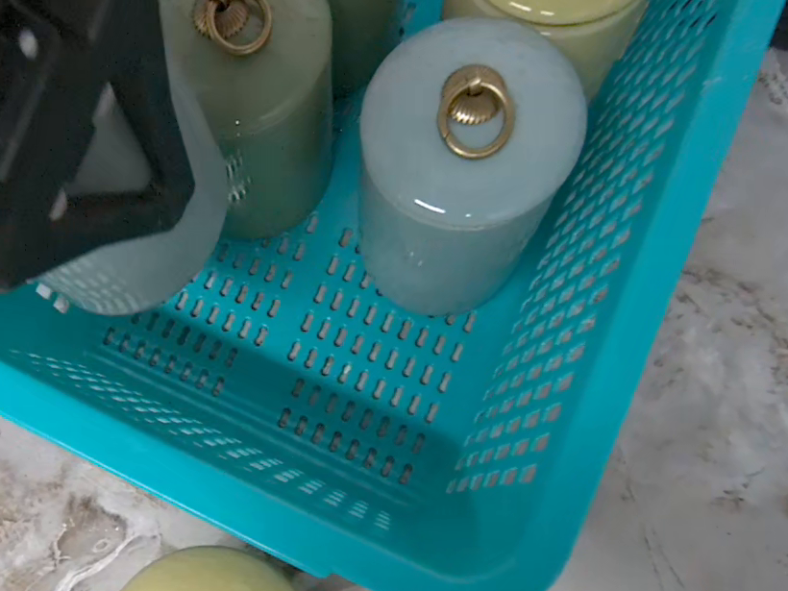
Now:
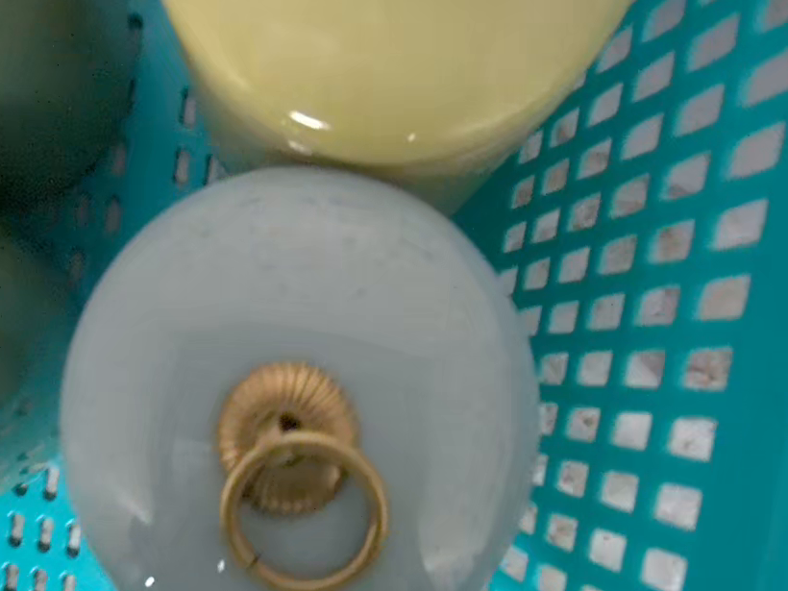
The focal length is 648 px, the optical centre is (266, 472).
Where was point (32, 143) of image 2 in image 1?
[348, 42]
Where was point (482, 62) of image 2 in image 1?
out of view
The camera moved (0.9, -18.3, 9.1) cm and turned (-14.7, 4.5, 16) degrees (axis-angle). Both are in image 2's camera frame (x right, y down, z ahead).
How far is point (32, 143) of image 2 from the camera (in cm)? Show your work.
Match in image 1: (348, 42)
Lens distortion: small, but non-square pixels can throw off triangulation
Depth by eye ≈ 15.0 cm
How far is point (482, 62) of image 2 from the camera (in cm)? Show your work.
Match in image 1: out of view, so can't triangulate
Depth by eye ≈ 9.4 cm
